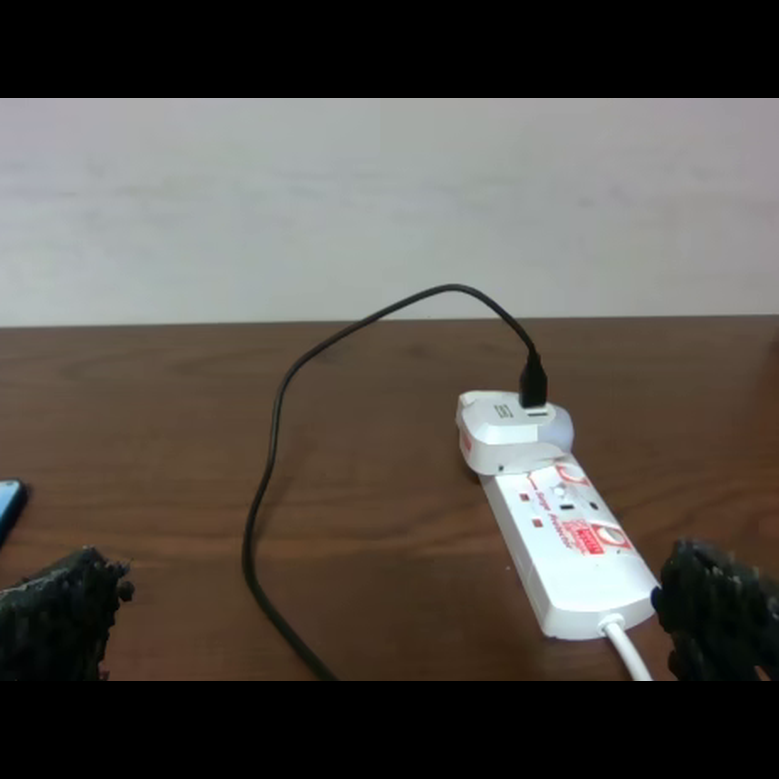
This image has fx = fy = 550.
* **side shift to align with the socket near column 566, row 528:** Right: 107 millimetres
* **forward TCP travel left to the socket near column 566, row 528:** 182 millimetres
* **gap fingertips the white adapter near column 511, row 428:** 263 millimetres
